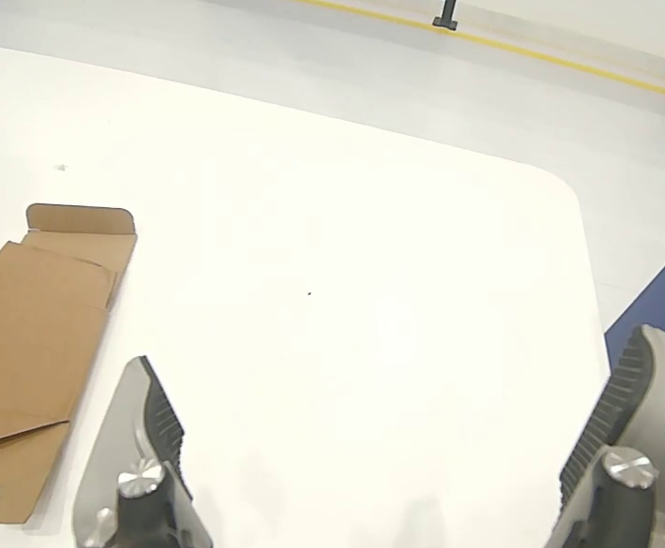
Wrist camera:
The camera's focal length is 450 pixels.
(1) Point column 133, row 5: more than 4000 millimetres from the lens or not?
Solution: Nope.
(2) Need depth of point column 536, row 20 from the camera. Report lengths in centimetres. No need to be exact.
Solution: Estimated at 257 centimetres.
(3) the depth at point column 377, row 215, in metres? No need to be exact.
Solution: That's 0.40 metres.
